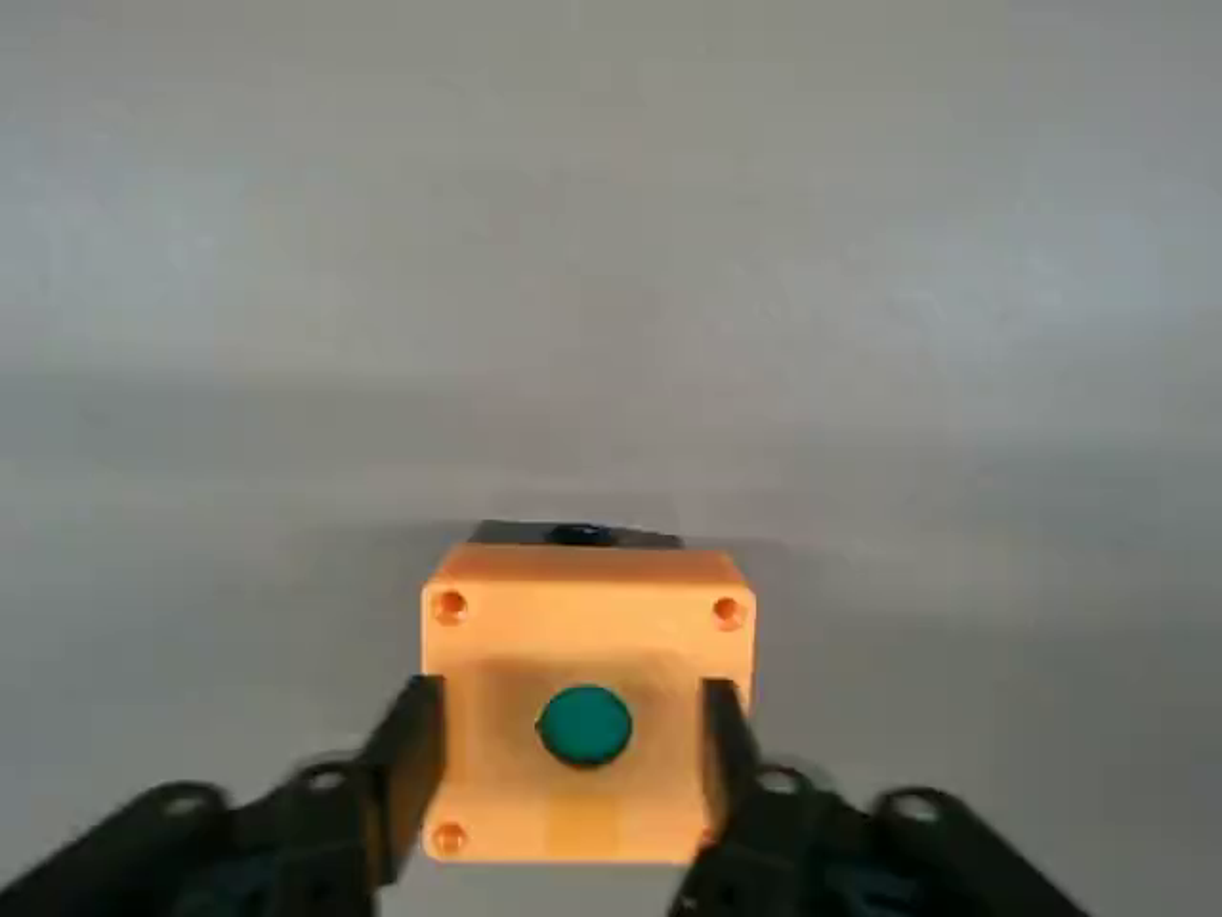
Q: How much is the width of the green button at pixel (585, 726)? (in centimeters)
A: approx. 2.1 cm
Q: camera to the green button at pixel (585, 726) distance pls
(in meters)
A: approx. 0.172 m
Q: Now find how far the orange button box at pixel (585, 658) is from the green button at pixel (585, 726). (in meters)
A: approx. 0.017 m
